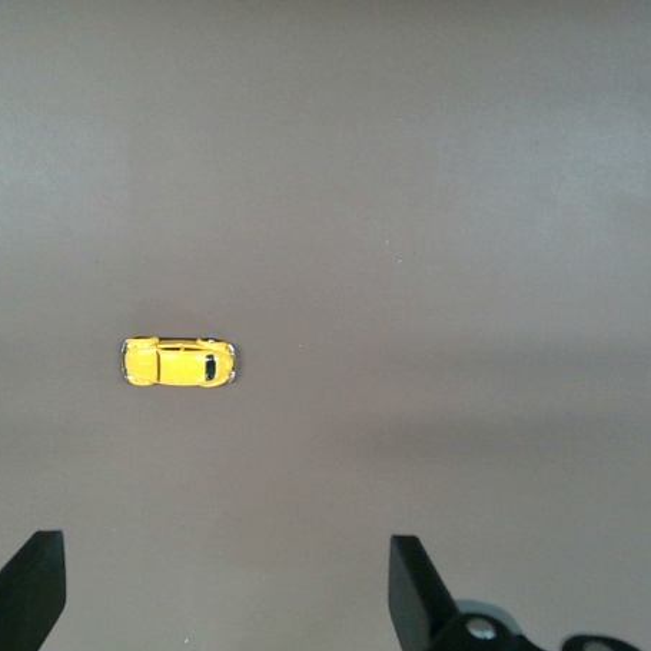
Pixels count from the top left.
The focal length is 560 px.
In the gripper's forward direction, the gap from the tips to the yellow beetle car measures 36.8 cm.
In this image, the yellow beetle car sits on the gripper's left.
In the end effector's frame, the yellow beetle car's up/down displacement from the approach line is 0.5 cm up.
